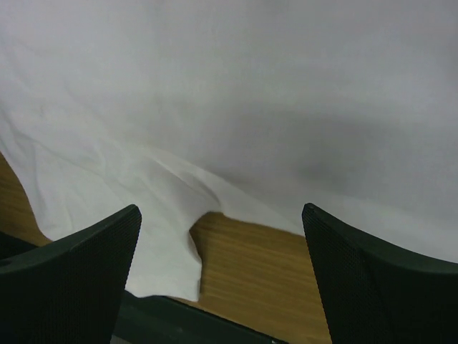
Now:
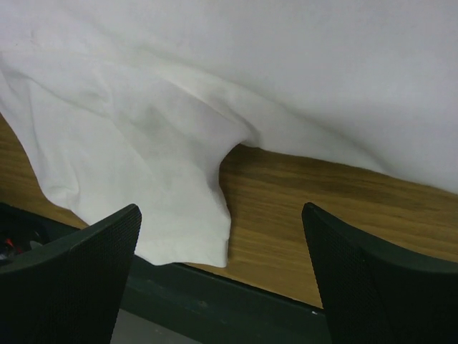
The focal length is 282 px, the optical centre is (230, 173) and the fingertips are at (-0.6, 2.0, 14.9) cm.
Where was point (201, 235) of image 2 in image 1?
[177, 274]
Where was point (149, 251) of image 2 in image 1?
[133, 285]
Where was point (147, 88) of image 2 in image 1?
[133, 161]
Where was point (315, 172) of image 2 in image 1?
[266, 234]
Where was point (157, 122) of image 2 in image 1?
[141, 186]
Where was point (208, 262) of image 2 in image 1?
[183, 296]
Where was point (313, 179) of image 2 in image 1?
[265, 238]
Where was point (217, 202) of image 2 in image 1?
[190, 250]
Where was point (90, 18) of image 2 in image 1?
[90, 106]
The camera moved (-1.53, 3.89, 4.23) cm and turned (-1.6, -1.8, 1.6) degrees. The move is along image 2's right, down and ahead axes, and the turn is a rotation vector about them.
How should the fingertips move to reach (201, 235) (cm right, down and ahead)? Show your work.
In image 1: (177, 274)
Lens distortion: small
Corrected for the turn = (177, 274) rotated by (1.6, 1.8, -1.6) degrees = (189, 266)
Shift in y = 266 - 235 = 31 px
Pixels from centre = 266 - 173 = 93 px
Depth = (focal length * move down - pixels from centre * move ahead) / shift = (282 * 3.89 - 93 * 4.23) / 31 = (1096.98 - 393.39) / 31 = 703.59 / 31 = 22.7 cm
Right of the camera = (x - centre x) * depth / focal length = (201 - 230) * 22.7 / 282 = -2.3 cm
Down from the camera = (y - centre y) * depth / focal length = (235 - 173) * 22.7 / 282 = 5.0 cm
From the fingertips = (right, down, depth) - fingertips = (-2.3, 5.0, 22.7) - (-0.6, 2.0, 14.9) = (-1.7, 3.0, 7.8) cm
If I closed now, would that point be between the fingertips? no
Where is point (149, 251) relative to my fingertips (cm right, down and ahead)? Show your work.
In image 1: (133, 285)
Lens distortion: small
Corrected for the turn = (133, 285) rotated by (1.6, 1.8, -1.6) degrees = (147, 277)
Shift in y = 277 - 251 = 26 px
Pixels from centre = 277 - 173 = 104 px
Depth = (focal length * move down - pixels from centre * move ahead) / shift = (282 * 3.89 - 104 * 4.23) / 26 = (1096.98 - 439.92) / 26 = 657.06 / 26 = 25.3 cm
Right of the camera = (x - centre x) * depth / focal length = (149 - 230) * 25.3 / 282 = -7.3 cm
Down from the camera = (y - centre y) * depth / focal length = (251 - 173) * 25.3 / 282 = 7.0 cm
From the fingertips = (right, down, depth) - fingertips = (-7.3, 7.0, 25.3) - (-0.6, 2.0, 14.9) = (-6.7, 5.0, 10.4) cm
If I closed now, would that point be between the fingertips? no
